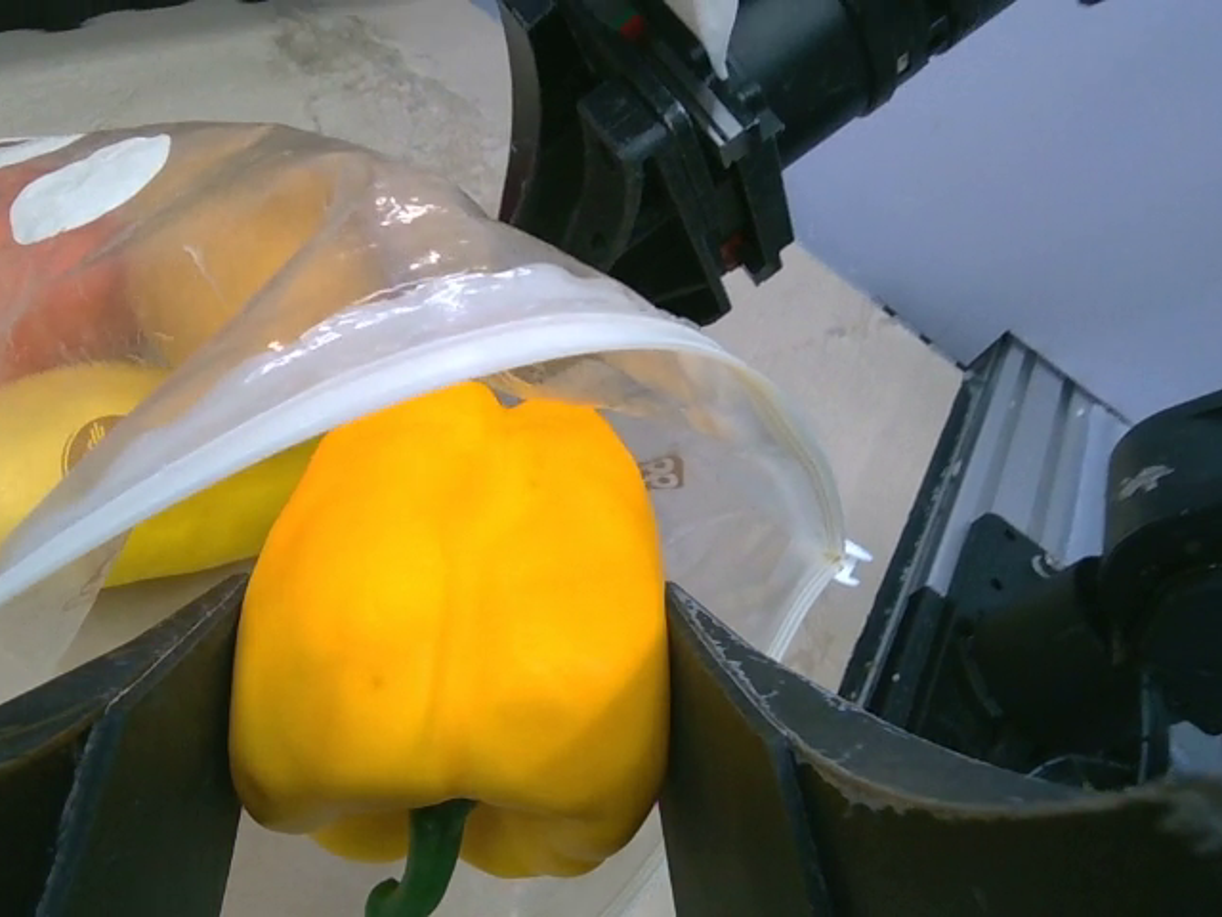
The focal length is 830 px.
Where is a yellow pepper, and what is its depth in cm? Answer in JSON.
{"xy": [449, 721], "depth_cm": 10.2}
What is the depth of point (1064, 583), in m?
0.305
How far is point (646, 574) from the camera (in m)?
0.121
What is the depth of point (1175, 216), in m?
0.467
